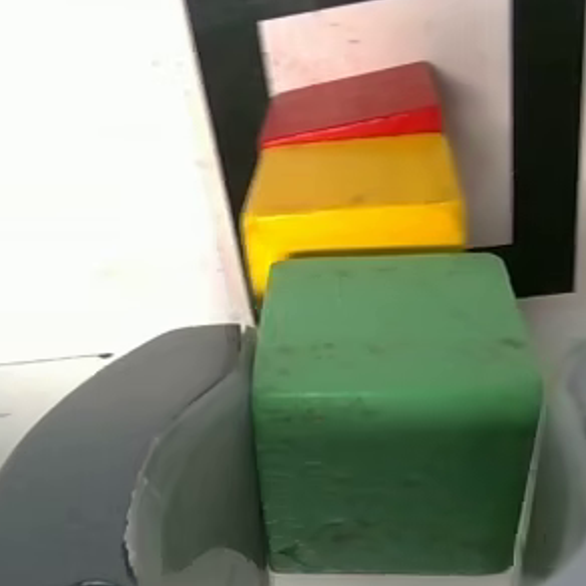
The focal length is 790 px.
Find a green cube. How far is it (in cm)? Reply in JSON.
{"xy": [398, 384], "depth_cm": 10.8}
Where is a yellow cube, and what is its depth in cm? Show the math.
Pixel: (370, 193)
Opposite edges: (244, 228), (456, 176)
Size in the image = √((456 − 244)² + (228 − 176)²) = 218 px
True size ≈ 4.1 cm
Depth = focal length × true size / size in the image = 790 × 4.1 / 218 = 14.9 cm
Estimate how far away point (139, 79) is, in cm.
20.9
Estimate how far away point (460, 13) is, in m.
0.191
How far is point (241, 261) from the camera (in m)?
0.239
